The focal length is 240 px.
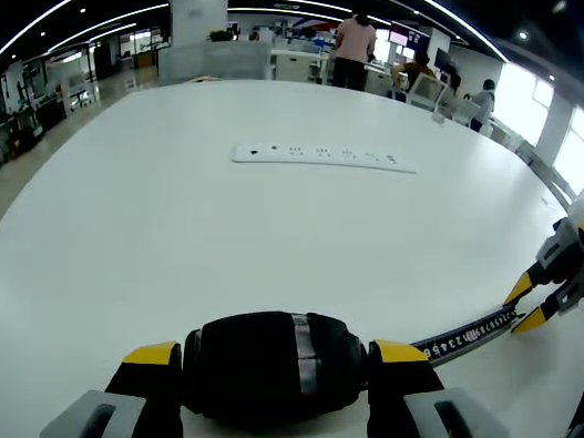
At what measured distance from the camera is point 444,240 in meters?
0.251

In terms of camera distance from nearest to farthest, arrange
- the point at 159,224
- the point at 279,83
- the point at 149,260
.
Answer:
1. the point at 149,260
2. the point at 159,224
3. the point at 279,83

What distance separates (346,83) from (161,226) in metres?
3.265

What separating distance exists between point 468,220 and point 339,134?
28.0cm

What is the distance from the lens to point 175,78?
2.433 feet

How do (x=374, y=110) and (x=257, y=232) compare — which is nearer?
(x=257, y=232)

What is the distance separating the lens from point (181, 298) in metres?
0.162

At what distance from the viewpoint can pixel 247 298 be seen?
0.171 meters

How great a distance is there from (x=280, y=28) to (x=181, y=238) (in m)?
6.452

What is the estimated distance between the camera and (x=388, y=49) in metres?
3.178

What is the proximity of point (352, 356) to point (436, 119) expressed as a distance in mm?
1023

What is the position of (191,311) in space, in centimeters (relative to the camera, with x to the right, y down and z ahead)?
(-7.6, 6.9, 15.6)

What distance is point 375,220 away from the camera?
257 millimetres

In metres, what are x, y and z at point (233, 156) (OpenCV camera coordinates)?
(-0.083, -0.089, 0.320)

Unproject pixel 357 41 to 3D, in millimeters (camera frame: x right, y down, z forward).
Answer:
(855, -2286, 2295)

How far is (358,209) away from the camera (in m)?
0.268

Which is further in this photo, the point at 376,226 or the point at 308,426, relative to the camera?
the point at 376,226

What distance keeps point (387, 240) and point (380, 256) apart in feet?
0.090

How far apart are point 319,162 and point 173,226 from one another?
0.717ft

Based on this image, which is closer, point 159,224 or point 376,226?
point 159,224

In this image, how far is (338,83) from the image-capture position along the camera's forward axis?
109.58 inches

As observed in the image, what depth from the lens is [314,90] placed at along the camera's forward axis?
70.8 centimetres

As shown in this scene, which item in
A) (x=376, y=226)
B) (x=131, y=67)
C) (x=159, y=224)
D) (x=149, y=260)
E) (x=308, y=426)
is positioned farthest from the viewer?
(x=131, y=67)
